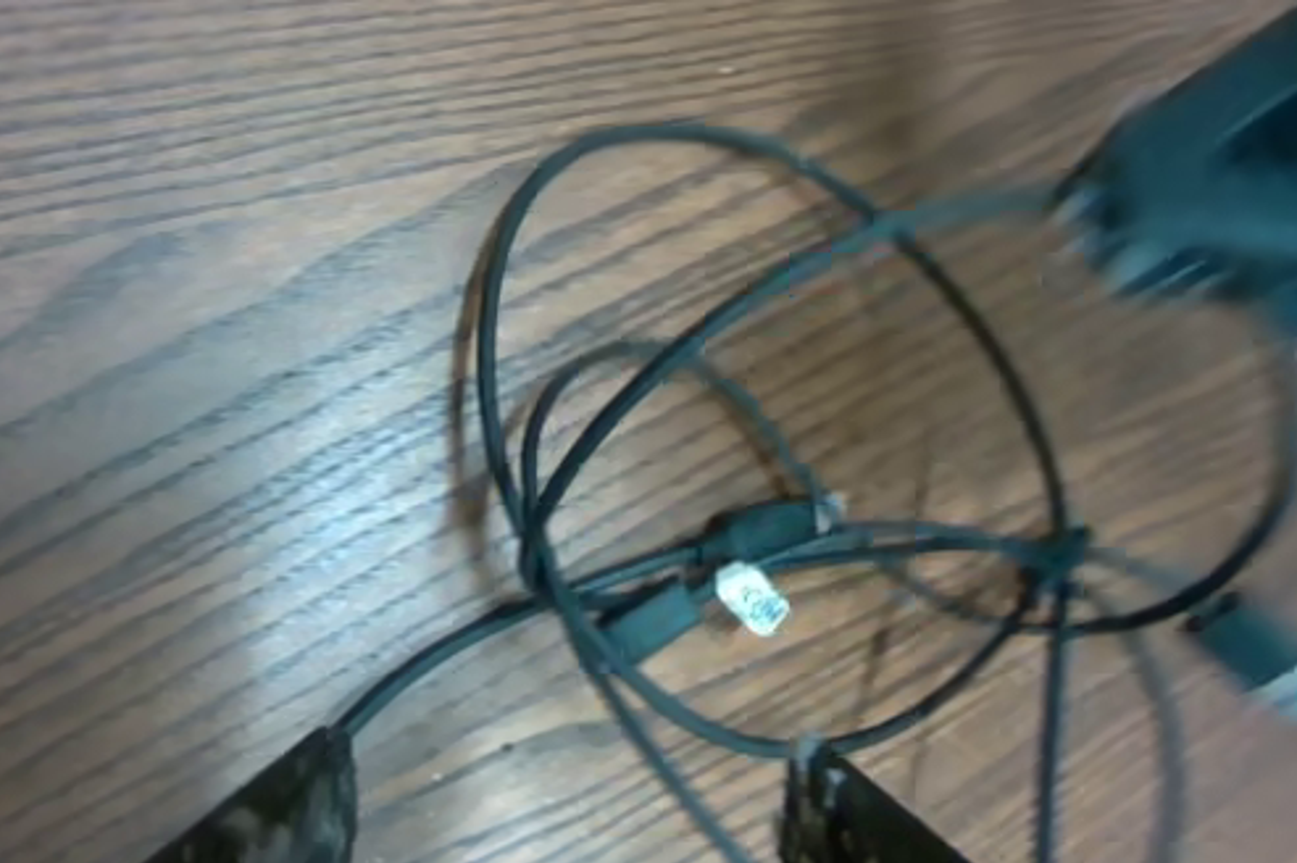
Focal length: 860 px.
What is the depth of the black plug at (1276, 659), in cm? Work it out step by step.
Physical span ≈ 2.5 cm
Edges: (1254, 693), (1295, 632)
Span in the image = sqrt((1295 - 1254)^2 + (693 - 632)^2) = 73 px
Depth = focal length * physical span / span in the image = 860 * 2.5 / 73 = 29.5 cm
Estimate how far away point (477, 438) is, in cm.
19.0
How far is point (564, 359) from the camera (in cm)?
20.1
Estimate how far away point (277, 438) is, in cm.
17.3
